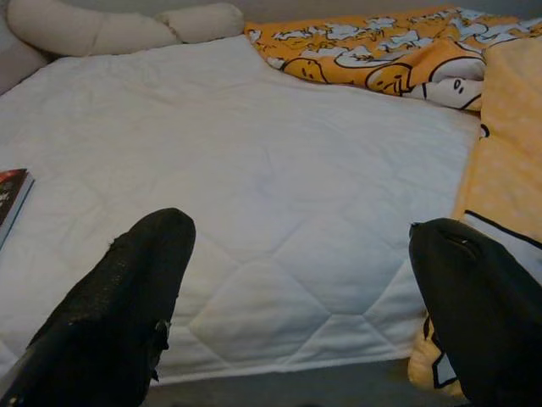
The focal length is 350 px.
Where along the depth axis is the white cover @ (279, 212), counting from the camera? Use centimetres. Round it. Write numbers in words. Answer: forty-four centimetres
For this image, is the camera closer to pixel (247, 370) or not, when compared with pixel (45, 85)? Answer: yep
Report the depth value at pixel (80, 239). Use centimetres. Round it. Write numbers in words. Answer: forty-two centimetres
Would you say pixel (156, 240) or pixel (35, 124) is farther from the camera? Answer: pixel (35, 124)
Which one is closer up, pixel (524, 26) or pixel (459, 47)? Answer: pixel (459, 47)
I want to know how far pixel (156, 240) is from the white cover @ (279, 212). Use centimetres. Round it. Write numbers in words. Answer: thirty-six centimetres
